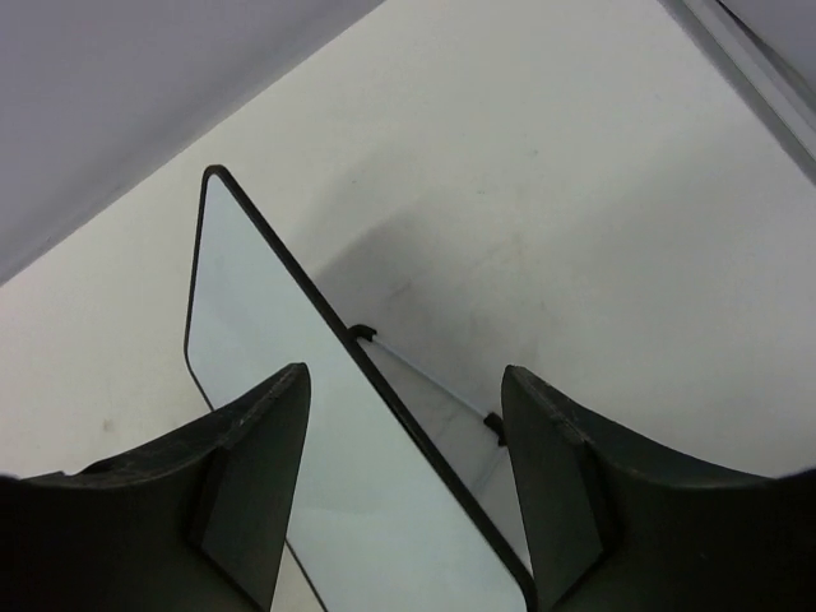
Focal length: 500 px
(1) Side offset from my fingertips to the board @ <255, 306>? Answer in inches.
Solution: 3.5 in left
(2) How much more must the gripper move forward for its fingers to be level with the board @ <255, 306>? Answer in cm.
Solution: 11.8 cm
